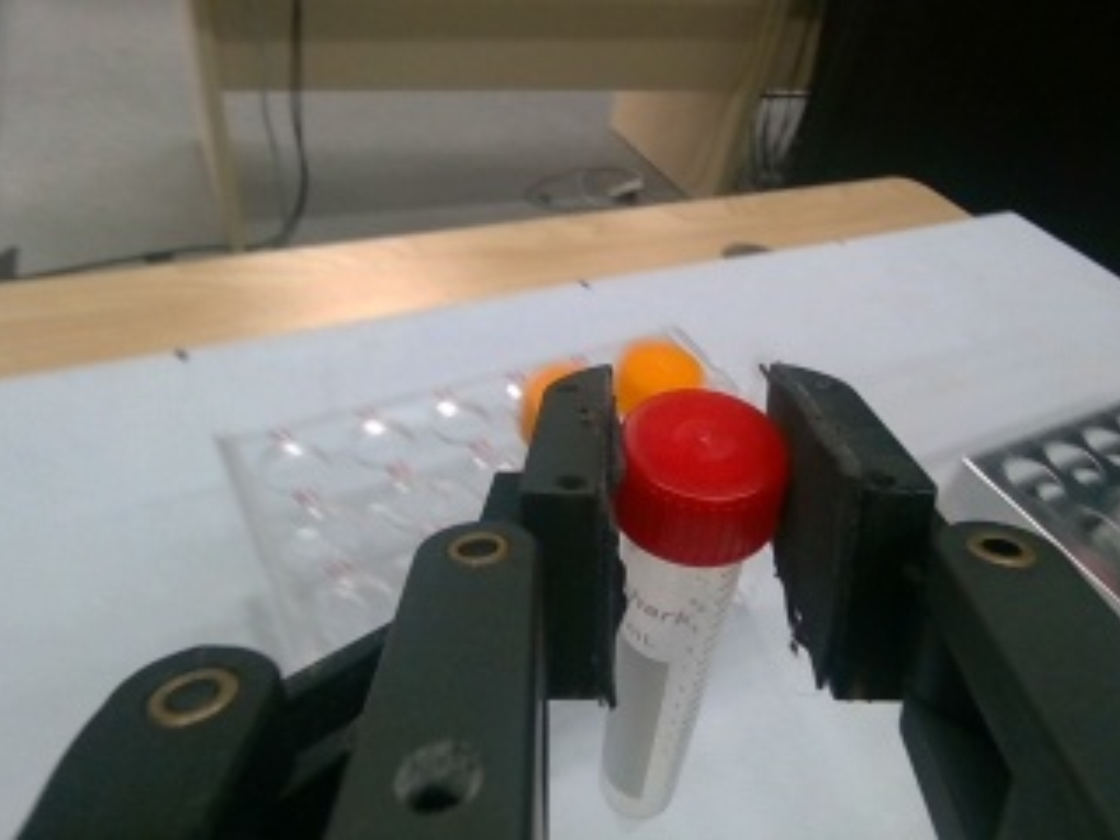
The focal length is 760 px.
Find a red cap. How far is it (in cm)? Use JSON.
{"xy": [701, 484], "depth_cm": 9.0}
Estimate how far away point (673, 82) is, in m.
1.747
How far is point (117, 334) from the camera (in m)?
0.354
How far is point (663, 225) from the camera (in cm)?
52.9
